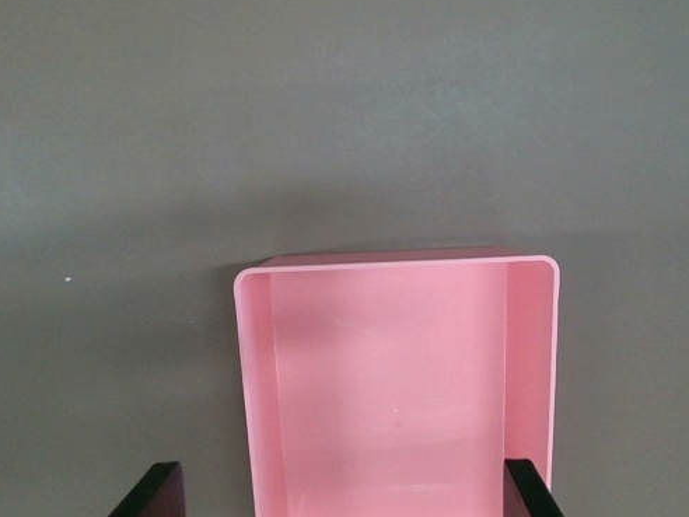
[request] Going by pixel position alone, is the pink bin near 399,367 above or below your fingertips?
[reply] above
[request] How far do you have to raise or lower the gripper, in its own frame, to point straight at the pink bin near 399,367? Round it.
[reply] down: 7 centimetres
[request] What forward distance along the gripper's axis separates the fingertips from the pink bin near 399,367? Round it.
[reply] about 34 centimetres
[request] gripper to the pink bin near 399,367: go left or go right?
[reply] right
